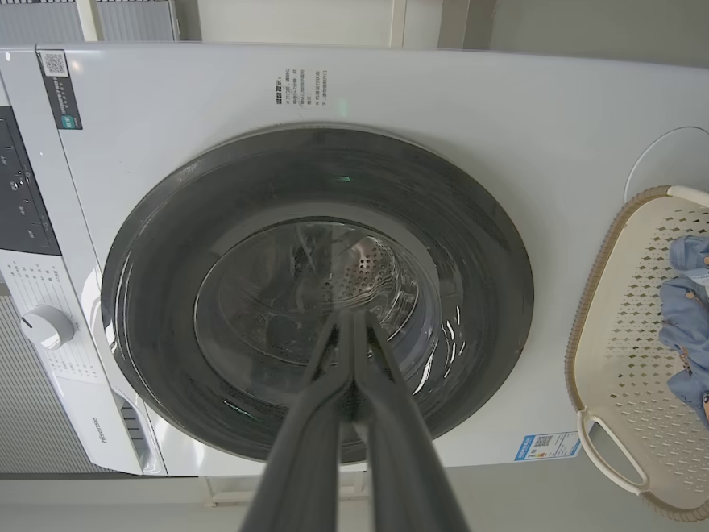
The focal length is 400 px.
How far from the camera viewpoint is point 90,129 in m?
0.34

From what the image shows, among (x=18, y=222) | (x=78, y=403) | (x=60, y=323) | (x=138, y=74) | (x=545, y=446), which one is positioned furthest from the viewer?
(x=545, y=446)

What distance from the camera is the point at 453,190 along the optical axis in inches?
14.11

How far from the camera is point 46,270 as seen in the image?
414 millimetres

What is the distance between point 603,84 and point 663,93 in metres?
0.07

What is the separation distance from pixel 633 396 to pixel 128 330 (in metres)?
0.58

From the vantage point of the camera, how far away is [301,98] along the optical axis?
1.135 feet

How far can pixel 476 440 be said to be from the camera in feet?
1.99

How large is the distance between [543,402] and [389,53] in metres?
0.51

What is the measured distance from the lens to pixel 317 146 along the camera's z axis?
32.8 cm

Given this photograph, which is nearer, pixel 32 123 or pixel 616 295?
pixel 32 123

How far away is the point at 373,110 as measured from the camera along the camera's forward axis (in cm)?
35.7

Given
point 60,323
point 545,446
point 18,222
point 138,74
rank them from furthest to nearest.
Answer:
point 545,446 > point 60,323 > point 18,222 > point 138,74

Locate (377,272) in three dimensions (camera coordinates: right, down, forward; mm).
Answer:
(28, 7, 494)

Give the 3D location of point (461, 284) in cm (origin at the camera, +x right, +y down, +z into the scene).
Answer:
(11.3, 2.0, 42.5)

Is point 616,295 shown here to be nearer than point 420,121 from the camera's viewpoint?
No

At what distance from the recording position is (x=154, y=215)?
0.34m

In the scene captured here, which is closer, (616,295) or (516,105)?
(516,105)

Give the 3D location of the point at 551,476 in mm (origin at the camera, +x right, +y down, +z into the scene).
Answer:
(379, 406, 775)

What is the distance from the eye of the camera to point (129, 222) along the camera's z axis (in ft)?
1.13

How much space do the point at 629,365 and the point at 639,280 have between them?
11.7 centimetres

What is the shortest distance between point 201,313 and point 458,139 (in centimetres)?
33.8

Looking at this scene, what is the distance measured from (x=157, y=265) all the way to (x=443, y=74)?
320mm
